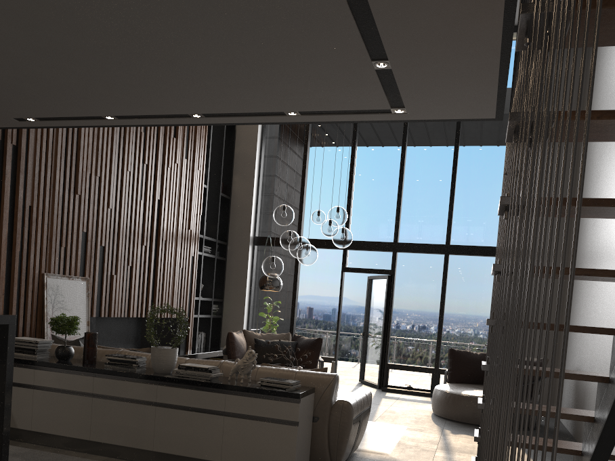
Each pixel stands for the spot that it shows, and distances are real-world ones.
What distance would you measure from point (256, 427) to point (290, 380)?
45 centimetres

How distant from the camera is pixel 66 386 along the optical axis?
4.63 meters

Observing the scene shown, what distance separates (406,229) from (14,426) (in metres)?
7.08

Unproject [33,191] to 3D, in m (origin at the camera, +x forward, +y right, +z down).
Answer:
(5.92, -2.70, -0.38)

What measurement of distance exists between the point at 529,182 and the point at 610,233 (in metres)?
5.82

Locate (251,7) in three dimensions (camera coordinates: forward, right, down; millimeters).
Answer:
(2885, -255, -990)

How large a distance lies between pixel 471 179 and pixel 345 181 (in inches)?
82.5

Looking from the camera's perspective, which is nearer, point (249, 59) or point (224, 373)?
point (249, 59)

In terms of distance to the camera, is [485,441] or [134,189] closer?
[485,441]

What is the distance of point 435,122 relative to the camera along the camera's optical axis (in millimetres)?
10375

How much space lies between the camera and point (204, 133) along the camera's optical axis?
949 cm

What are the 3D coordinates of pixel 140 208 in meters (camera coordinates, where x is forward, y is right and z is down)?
(7.76, -2.15, -0.27)

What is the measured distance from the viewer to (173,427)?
170 inches

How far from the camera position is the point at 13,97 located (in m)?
4.41

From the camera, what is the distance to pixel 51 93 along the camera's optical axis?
4276 millimetres

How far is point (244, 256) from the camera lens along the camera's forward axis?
35.1ft

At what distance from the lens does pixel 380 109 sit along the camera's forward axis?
4.09m

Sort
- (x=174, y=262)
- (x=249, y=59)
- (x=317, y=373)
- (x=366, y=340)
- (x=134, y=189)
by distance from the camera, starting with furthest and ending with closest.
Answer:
(x=366, y=340), (x=174, y=262), (x=134, y=189), (x=317, y=373), (x=249, y=59)

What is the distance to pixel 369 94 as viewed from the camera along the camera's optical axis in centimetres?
385

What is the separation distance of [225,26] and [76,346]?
3.38 metres

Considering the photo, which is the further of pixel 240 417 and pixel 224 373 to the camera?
pixel 224 373

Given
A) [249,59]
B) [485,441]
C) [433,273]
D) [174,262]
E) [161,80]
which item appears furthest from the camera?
[433,273]

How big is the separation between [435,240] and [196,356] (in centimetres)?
438
